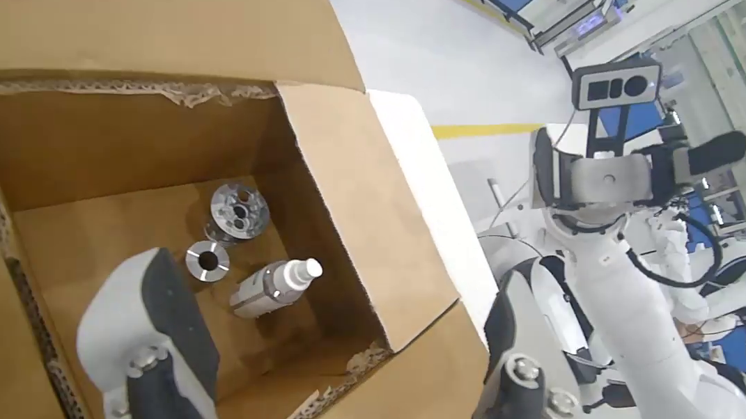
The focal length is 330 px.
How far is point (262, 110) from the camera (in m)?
0.281
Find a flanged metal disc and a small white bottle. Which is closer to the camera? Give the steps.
Flanged metal disc: pixel (237, 212), depth ~ 32.4 cm
Small white bottle: pixel (274, 287), depth ~ 27.4 cm
Compare the depths: 27.4 < 32.4
Answer: small white bottle
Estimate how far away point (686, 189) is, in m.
0.226
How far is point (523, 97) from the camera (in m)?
3.442
